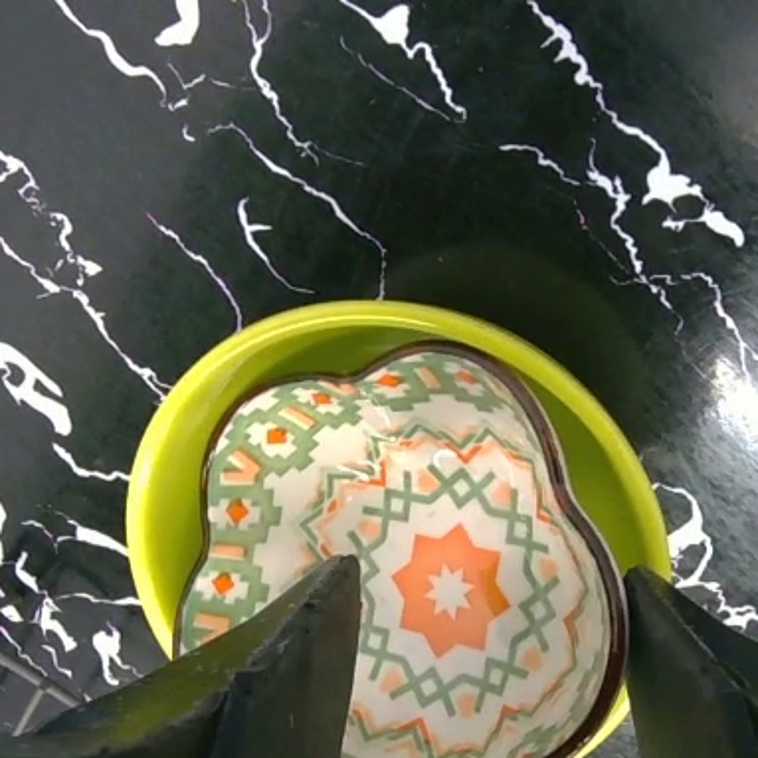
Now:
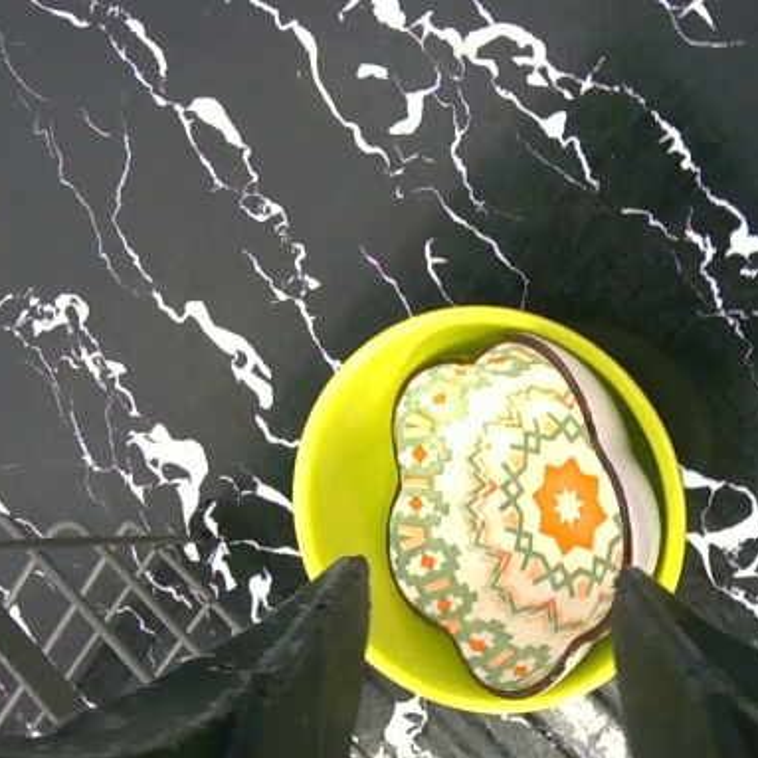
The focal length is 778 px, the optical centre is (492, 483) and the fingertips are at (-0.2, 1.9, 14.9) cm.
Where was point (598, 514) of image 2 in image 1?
[496, 601]
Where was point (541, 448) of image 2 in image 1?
[411, 513]
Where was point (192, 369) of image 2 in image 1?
out of view
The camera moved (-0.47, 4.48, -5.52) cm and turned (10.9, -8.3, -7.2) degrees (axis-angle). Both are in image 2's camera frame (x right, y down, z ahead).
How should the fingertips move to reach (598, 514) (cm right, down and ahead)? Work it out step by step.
Same point in image 1: (496, 601)
Lens distortion: small
With the camera's turn undone = (496, 601) rotated by (-10.9, 8.3, 7.2) degrees = (587, 768)
Shift in y = 768 - 514 = 254 px
Pixels from centre = 768 - 483 = 285 px
Depth = (focal length * move down - pixels from centre * move ahead) / shift = (778 * 4.48 - 285 * (-5.52)) / 254 = (3485.44 - (-1573.2)) / 254 = 5058.64 / 254 = 19.9 cm
Right of the camera = (x - centre x) * depth / focal length = (598 - 492) * 19.9 / 778 = 2.7 cm
Down from the camera = (y - centre y) * depth / focal length = (514 - 483) * 19.9 / 778 = 0.8 cm
From the fingertips = (right, down, depth) - fingertips = (2.7, 0.8, 19.9) - (-0.2, 1.9, 14.9) = (2.9, -1.1, 5.0) cm
If I closed now, would that point be between the fingertips? no
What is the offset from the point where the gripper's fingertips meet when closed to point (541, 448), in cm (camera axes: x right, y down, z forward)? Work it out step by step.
Same point in image 1: (411, 513)
Lens distortion: small
With the camera's turn undone = (411, 513) rotated by (-10.9, 8.3, 7.2) degrees = (511, 660)
Shift in y = 660 - 448 = 212 px
Pixels from centre = 660 - 483 = 177 px
Depth = (focal length * move down - pixels from centre * move ahead) / shift = (778 * 4.48 - 177 * (-5.52)) / 212 = (3485.44 - (-977.04)) / 212 = 4462.48 / 212 = 21.0 cm
Right of the camera = (x - centre x) * depth / focal length = (541 - 492) * 21.0 / 778 = 1.3 cm
Down from the camera = (y - centre y) * depth / focal length = (448 - 483) * 21.0 / 778 = -0.9 cm
From the fingertips = (right, down, depth) - fingertips = (1.3, -0.9, 21.0) - (-0.2, 1.9, 14.9) = (1.5, -2.8, 6.1) cm
If I closed now, would that point be between the fingertips? no
